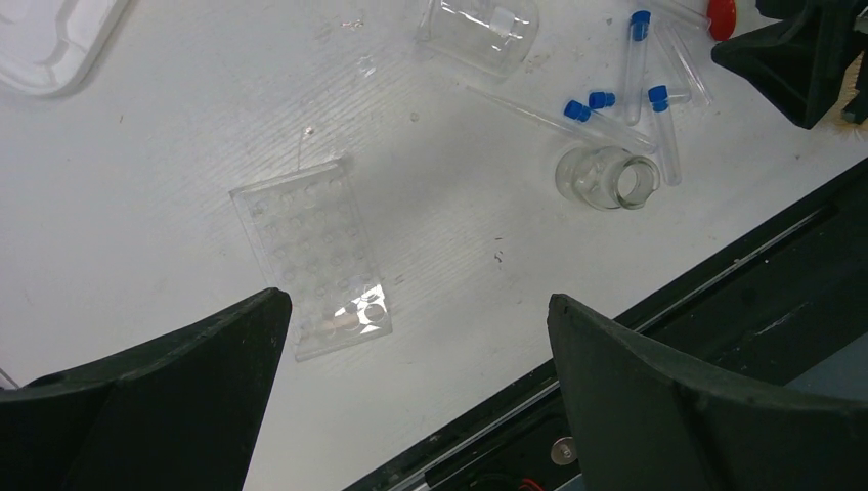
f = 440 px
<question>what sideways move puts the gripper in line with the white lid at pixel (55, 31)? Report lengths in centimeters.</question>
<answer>Left by 24.0 cm</answer>
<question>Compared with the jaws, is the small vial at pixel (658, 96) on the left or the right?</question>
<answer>Right</answer>
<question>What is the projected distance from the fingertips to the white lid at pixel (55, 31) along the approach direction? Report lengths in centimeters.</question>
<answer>20.4 cm</answer>
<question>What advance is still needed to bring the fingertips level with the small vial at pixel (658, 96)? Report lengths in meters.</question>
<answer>0.222 m</answer>
